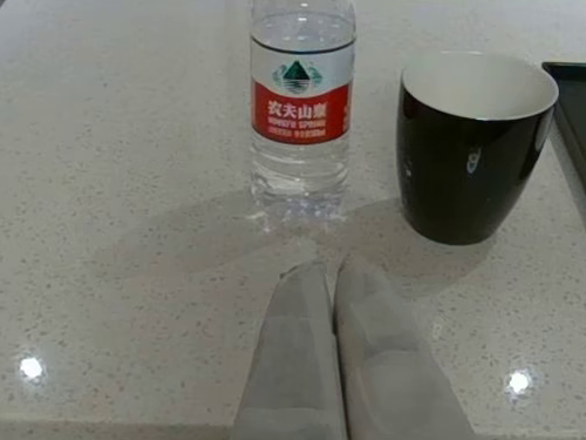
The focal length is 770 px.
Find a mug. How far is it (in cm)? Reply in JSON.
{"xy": [475, 95], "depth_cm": 48.2}
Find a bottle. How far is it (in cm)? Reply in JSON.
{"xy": [302, 25], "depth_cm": 42.3}
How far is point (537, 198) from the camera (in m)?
0.534
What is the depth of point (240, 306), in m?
0.447
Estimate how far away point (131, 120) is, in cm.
61.0
